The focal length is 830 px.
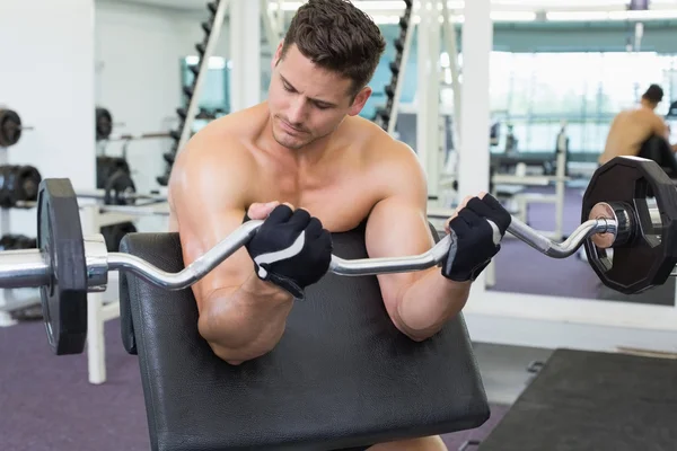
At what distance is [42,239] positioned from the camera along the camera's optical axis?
44.6 inches

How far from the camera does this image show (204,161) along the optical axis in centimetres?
154

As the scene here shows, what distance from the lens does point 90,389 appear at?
11.9ft

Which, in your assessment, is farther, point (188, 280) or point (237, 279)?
point (237, 279)

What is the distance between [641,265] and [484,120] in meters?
2.79

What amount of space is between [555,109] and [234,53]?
583 centimetres

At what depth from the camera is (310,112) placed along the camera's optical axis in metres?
1.50

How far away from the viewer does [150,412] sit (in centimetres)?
141

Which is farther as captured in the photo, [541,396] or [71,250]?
[541,396]

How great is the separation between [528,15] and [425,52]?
854 mm

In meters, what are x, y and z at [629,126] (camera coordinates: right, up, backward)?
(1.83, 0.62, -5.23)

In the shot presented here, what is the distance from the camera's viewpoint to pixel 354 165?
168 centimetres

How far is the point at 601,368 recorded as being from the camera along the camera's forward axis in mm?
3199

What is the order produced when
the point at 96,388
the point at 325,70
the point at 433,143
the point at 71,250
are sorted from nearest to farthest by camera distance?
the point at 71,250 < the point at 325,70 < the point at 96,388 < the point at 433,143

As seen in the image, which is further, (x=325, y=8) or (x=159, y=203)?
(x=159, y=203)

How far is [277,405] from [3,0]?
4055 mm

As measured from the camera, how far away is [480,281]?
14.5 ft

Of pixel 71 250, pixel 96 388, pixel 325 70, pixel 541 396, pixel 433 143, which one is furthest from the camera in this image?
pixel 433 143

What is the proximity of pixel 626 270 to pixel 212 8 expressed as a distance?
157 inches

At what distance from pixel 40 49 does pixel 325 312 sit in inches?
154

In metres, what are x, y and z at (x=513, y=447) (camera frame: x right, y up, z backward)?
(0.50, -0.63, -2.37)

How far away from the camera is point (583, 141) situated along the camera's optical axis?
10648mm

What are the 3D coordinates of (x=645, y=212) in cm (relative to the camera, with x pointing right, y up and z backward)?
(51, 2, -139)
